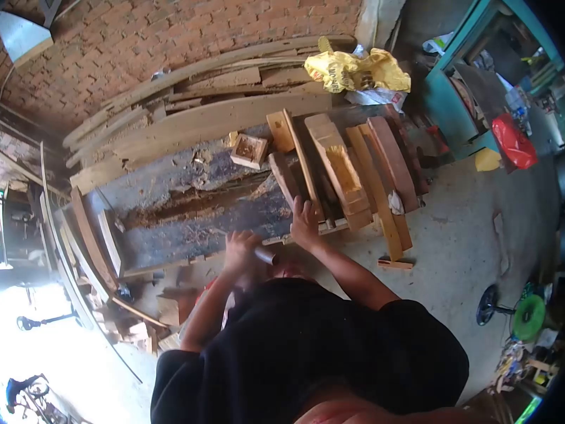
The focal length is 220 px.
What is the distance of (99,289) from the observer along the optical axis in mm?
621

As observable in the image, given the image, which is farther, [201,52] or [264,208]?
[201,52]

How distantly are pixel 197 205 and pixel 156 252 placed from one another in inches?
11.17

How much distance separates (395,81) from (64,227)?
210.0 centimetres

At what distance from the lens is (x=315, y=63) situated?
108.7cm

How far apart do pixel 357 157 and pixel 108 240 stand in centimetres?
99.8

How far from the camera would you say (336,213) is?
67.2 centimetres

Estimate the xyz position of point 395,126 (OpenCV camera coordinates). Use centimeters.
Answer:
(44.7, -33.1, 72.2)

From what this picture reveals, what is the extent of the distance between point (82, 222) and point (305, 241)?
95.9cm

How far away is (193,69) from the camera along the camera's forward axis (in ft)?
3.601

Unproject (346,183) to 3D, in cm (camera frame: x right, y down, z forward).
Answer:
(21.1, -9.4, 69.5)

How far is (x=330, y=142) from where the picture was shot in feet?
2.229

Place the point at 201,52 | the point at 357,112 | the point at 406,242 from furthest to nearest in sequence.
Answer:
1. the point at 201,52
2. the point at 357,112
3. the point at 406,242

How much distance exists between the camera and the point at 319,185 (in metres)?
0.677

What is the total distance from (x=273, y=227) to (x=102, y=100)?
1.682 metres

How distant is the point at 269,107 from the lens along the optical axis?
1090mm

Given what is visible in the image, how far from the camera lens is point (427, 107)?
128.4 cm

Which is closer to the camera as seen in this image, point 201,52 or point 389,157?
point 389,157

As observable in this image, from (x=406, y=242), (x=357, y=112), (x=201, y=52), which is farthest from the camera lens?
(x=201, y=52)

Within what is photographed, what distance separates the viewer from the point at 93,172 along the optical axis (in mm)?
966

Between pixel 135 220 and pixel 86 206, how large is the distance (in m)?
0.340

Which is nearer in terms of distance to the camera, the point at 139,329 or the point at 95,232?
the point at 95,232

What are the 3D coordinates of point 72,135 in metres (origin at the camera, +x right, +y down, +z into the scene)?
(-1.481, -0.562, 0.928)
